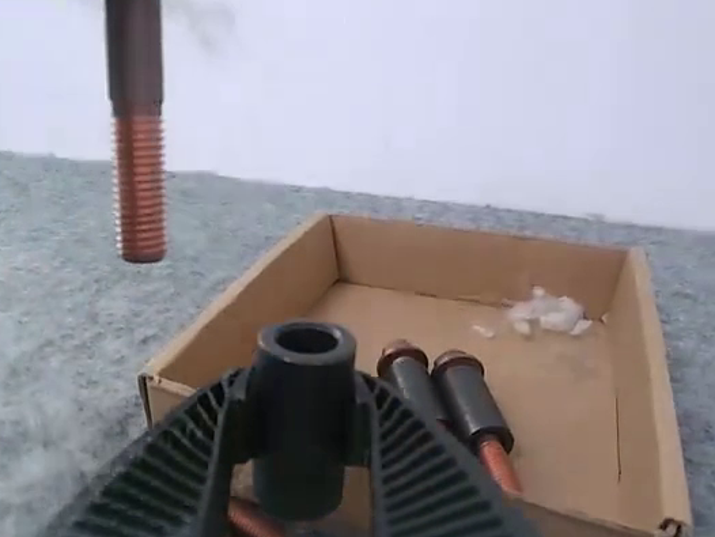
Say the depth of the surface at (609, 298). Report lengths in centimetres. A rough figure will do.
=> 27 cm.
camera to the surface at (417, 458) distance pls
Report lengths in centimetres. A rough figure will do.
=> 9 cm.
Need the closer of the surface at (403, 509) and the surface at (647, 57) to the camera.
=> The surface at (403, 509).
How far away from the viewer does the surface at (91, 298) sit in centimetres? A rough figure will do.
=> 31 cm.
